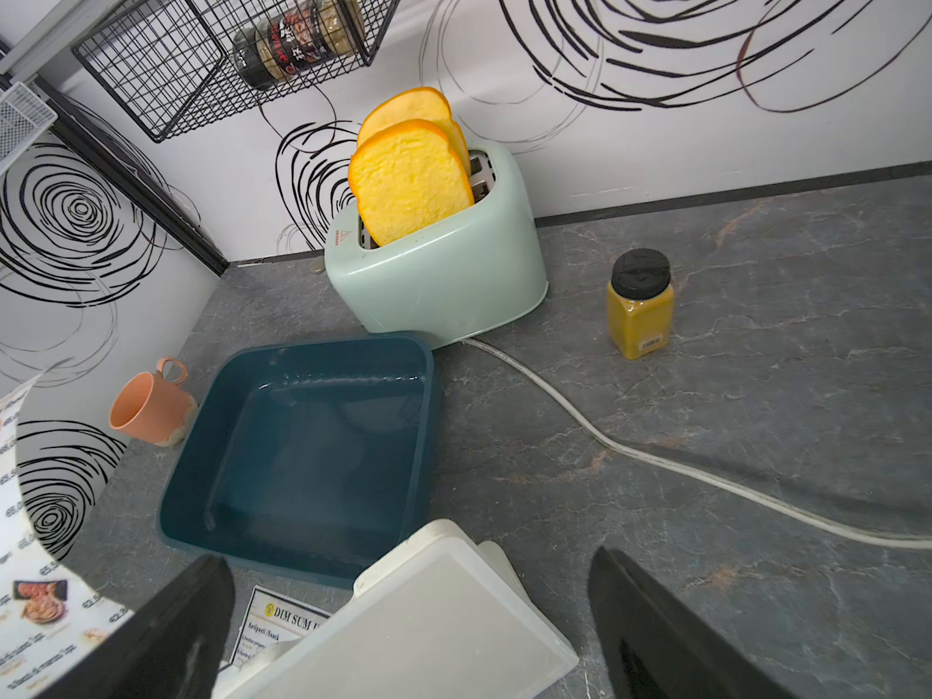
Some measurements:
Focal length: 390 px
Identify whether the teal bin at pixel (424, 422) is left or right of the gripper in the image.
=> right
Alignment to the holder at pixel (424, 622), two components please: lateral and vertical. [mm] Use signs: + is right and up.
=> [7, -133]
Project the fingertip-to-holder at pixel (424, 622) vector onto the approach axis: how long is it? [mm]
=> 66
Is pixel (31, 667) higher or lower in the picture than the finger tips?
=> lower
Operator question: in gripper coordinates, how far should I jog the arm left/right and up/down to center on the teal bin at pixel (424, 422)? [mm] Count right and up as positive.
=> [11, -145]
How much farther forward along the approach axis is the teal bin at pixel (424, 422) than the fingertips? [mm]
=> 252
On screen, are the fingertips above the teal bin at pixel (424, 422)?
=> no
